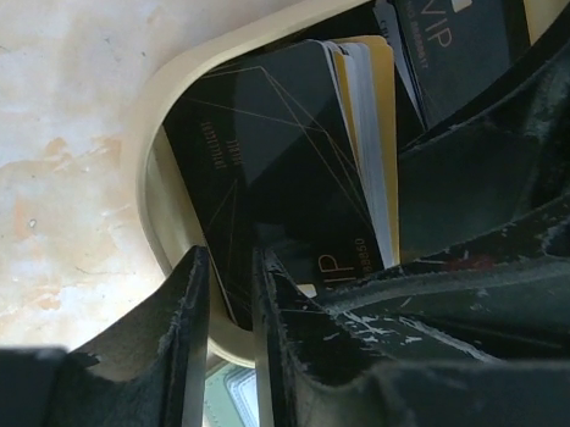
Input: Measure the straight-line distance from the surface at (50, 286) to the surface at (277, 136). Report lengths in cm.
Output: Just about 9.1 centimetres.
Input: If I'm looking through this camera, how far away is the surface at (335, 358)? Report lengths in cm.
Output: Maybe 7.7 centimetres.
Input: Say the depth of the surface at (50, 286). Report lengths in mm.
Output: It's about 171 millimetres away.
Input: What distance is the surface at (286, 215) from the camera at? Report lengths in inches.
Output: The camera is 6.4 inches from the surface at (286, 215).
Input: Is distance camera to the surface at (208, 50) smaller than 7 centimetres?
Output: No.
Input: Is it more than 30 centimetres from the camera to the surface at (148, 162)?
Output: No.
